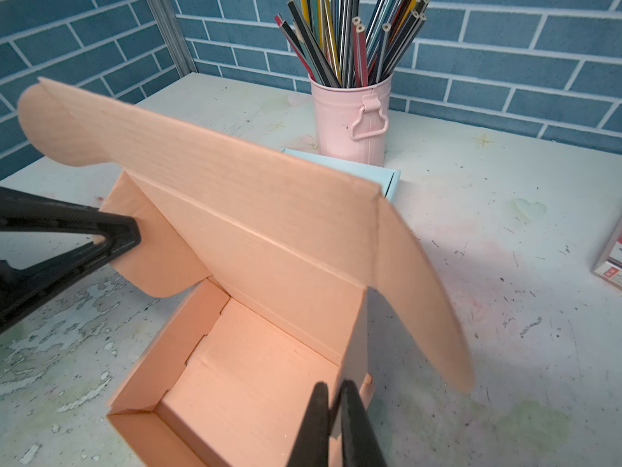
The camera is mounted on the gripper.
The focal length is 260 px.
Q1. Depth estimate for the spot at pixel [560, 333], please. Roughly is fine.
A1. Somewhere near 21 cm.

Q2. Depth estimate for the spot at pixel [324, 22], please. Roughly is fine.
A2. Somewhere near 29 cm.

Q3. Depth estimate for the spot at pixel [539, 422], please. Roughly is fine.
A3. Somewhere near 17 cm.

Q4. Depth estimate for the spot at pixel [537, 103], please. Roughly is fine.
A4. Somewhere near 38 cm.

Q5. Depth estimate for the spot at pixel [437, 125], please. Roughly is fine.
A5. Somewhere near 42 cm.

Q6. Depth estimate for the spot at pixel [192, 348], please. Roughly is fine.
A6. Somewhere near 23 cm.

